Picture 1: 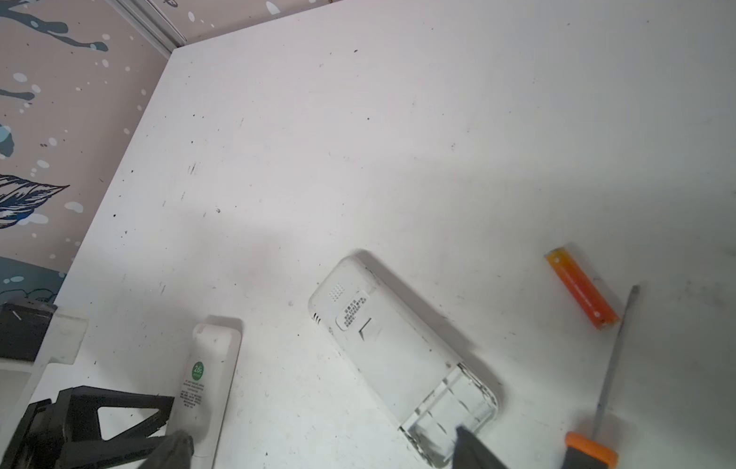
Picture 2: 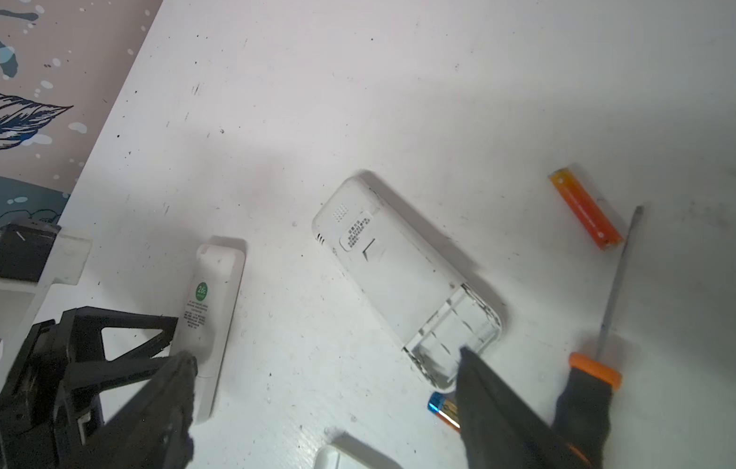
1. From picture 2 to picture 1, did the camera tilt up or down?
up
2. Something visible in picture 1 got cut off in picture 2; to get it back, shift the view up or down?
up
